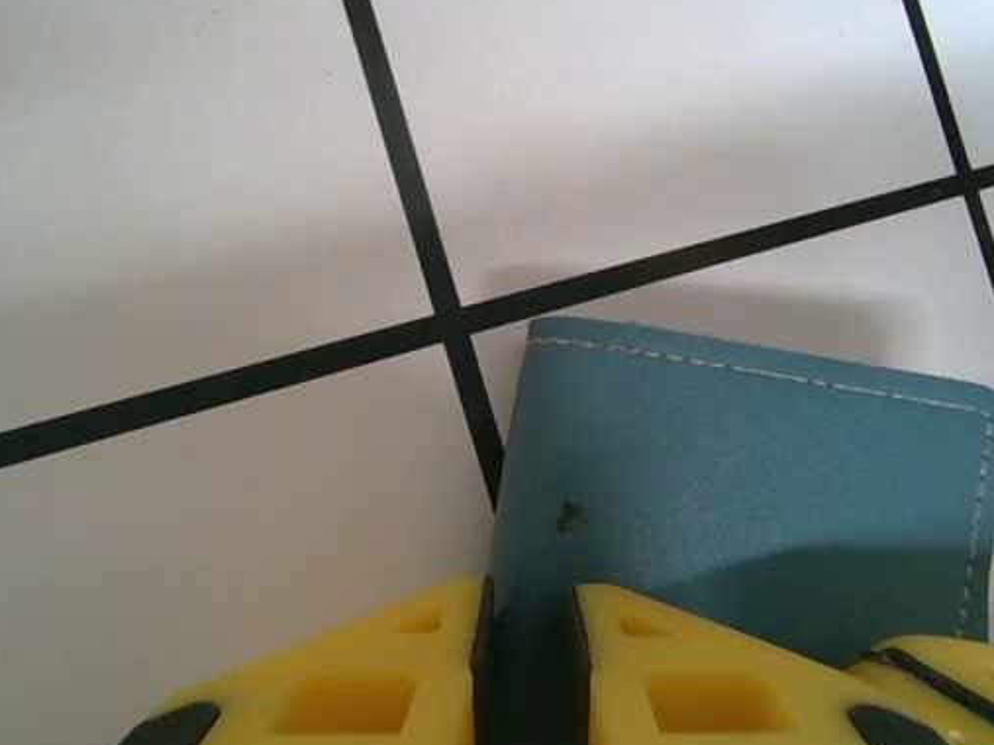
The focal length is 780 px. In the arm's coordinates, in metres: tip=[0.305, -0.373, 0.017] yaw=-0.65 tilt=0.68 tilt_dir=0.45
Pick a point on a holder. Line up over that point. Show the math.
Holder: at (763, 453)
Where the gripper would land: (533, 622)
Gap right in the picture ≈ 0.027 m
Gap up in the picture ≈ 0.021 m
Picture right, in the arm's axes = (cos(yaw), sin(yaw)) = (cos(-0.65), sin(-0.65)) = (0.796, -0.605)
Picture up, in the arm's axes = (-sin(yaw), cos(yaw)) = (0.605, 0.796)
Move = gap right × picture right + gap up × picture up = 0.027 × (0.796, -0.605) + 0.021 × (0.605, 0.796) = (0.034, 0.000) m
Goal = tip + move = (0.305, -0.373) + (0.034, 0.000) = (0.339, -0.373) m
Length of the move = √(0.034² + 0.000²) = 0.034 m
Lined up already (within 0.02 m)? 0.034 ≥ 0.02, so no
